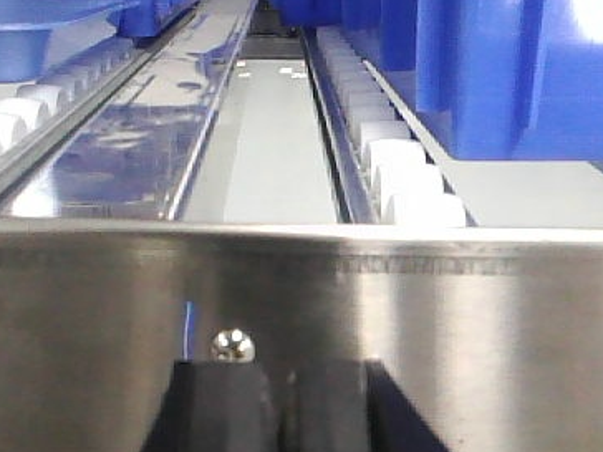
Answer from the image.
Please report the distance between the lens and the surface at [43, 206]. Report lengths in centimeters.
About 21.8 centimeters from the camera.
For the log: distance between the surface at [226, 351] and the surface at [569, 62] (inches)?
~6.4 inches
